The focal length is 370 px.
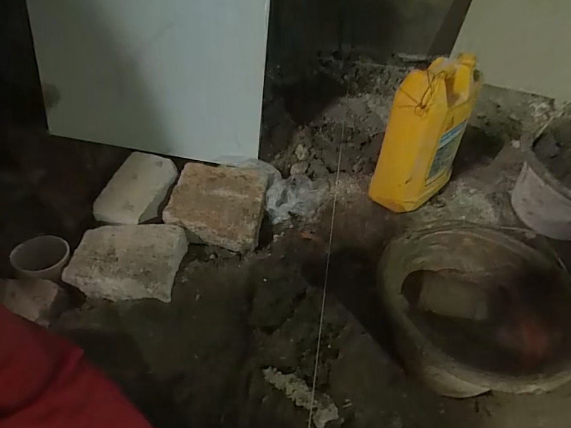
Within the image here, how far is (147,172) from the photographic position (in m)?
0.85

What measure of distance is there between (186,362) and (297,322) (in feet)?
0.60

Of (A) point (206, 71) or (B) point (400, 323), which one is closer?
(B) point (400, 323)

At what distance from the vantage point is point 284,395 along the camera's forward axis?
0.53 metres

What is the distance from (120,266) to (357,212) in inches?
19.10

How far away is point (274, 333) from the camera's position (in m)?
0.58

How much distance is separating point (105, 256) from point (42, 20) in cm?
88.8

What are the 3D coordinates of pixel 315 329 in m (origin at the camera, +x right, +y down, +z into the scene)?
(0.049, 0.189, 0.595)

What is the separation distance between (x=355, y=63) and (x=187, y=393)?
3.808ft

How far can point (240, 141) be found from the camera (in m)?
1.31

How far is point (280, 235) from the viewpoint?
766 mm

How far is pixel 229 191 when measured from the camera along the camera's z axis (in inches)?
31.83

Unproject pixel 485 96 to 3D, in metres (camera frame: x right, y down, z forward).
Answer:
(0.640, -0.377, 1.170)

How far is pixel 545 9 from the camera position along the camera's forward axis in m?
1.12

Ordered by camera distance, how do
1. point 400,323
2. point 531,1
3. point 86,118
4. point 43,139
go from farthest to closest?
point 86,118 > point 531,1 > point 43,139 > point 400,323

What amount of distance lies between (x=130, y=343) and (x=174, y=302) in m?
0.09

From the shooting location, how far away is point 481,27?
1.20 m

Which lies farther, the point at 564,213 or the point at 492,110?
the point at 492,110

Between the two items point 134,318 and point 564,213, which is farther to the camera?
point 564,213

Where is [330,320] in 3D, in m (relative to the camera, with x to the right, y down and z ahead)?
(0.075, 0.178, 0.608)

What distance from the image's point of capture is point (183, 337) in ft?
1.95

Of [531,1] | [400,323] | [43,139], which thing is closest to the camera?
[400,323]

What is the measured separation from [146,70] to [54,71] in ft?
1.15
